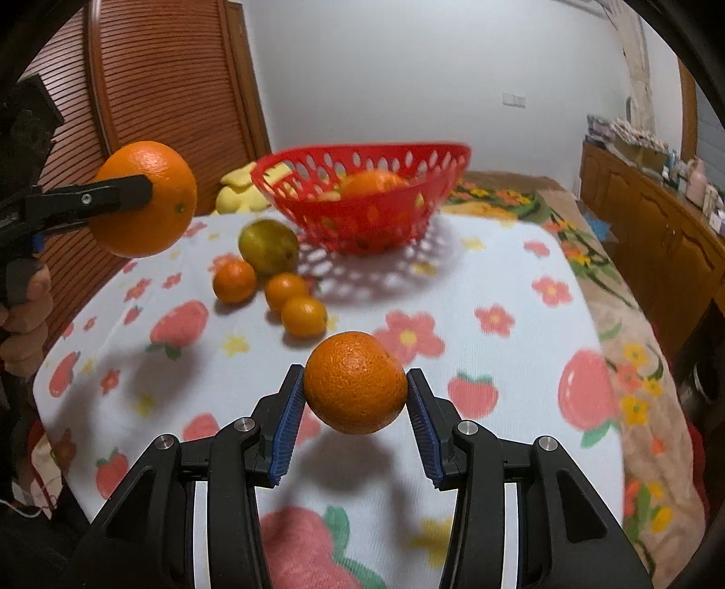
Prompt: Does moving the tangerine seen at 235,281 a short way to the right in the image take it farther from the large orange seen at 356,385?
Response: No.

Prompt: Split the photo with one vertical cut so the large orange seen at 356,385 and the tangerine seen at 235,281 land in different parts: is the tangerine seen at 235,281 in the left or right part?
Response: Left.

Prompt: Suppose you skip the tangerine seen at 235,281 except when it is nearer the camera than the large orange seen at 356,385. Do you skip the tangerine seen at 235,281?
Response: Yes.

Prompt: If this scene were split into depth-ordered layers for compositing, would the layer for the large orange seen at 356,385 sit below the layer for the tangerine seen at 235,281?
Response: No.

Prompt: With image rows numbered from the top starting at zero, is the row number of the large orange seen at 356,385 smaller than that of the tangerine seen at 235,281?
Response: No.

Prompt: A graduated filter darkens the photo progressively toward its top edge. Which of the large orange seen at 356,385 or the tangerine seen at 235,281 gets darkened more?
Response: The tangerine.

